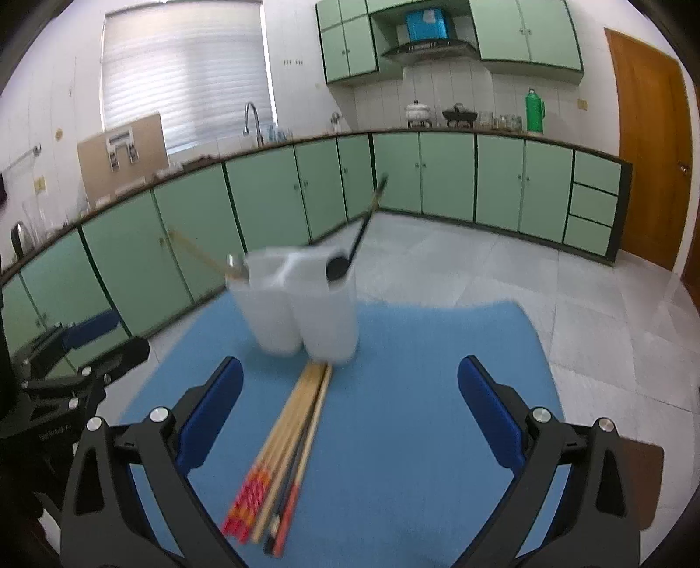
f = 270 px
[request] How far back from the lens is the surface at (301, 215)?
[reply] ~1.78 m
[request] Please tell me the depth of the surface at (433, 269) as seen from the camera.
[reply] ~1.50 m
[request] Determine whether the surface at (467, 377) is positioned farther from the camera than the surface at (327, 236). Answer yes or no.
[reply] No
